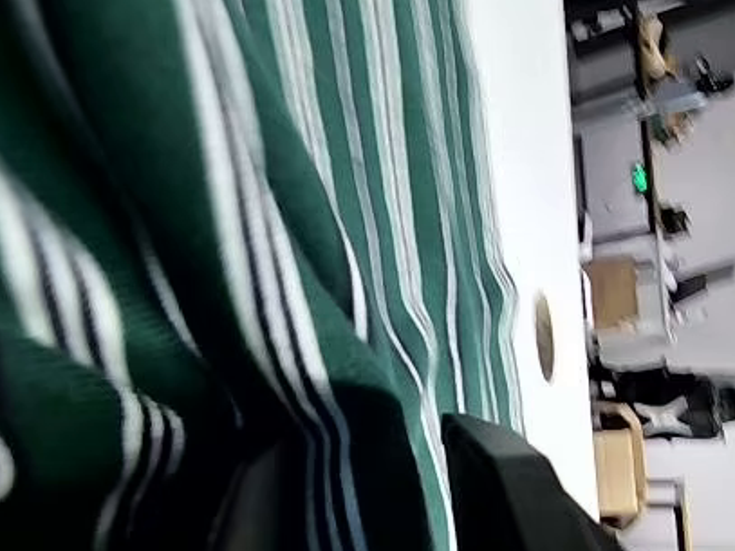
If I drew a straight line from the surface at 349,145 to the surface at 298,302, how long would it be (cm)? 7.0 cm
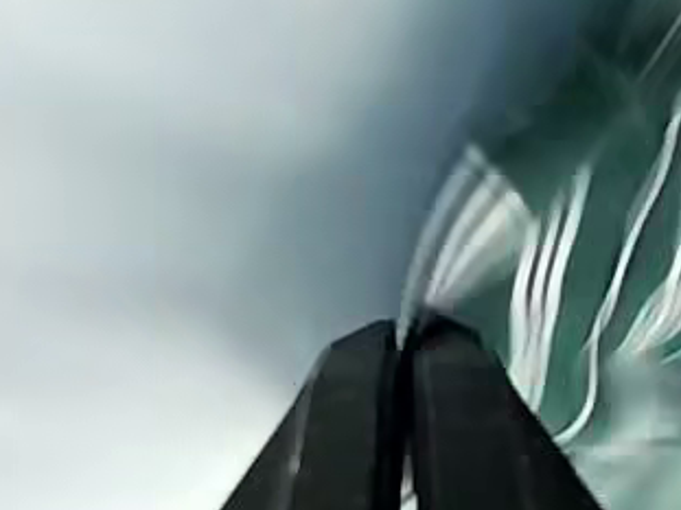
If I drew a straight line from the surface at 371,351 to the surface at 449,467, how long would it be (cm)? 2.0 cm
